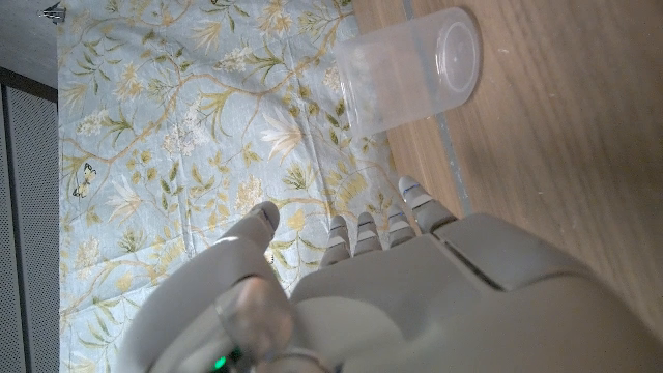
### Looking at this photo, what's the depth of the surface at <526, 164>? A rough figure will do. Don't use digits.
Six inches

### which is nearer, the cup @ <409, 64> or the surface at <251, 34>
The cup @ <409, 64>

### What's the camera's distance to the surface at <59, 40>? A rough figure will do. Don't use digits.
Twenty-eight inches

### the depth at the surface at <561, 70>? A rough figure will do. Don't use digits.
Four inches

### Please compare the surface at <426, 141> and the surface at <493, 152> and say which is nearer to the camera.
The surface at <493, 152>

